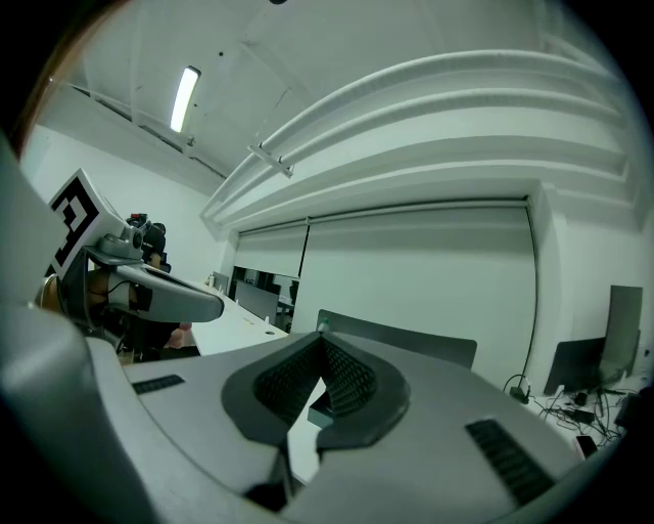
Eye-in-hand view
the depth at the spot at pixel (220, 159) in metres? Roughly is fine.
2.5 m

The spot at pixel (377, 202) to the spot at pixel (458, 318), how far in metres? Roughly is fine.
0.9 m

Am I right that the spot at pixel (375, 209) is closer to the camera than the spot at pixel (253, 254), or not?
yes

Find the distance between the spot at pixel (204, 246) and the camera. I need it in metres. Roughly is fine.
2.6 m

How distant is the spot at pixel (253, 254) from the spot at pixel (220, 159) in metres? Roughly is fine.
2.3 m

The spot at pixel (458, 318) or the spot at pixel (228, 205), which one's closer?
the spot at pixel (458, 318)

What depth would a depth sensor at the camera report for the spot at pixel (377, 202) in metres? Roughly is fine.
1.1 m

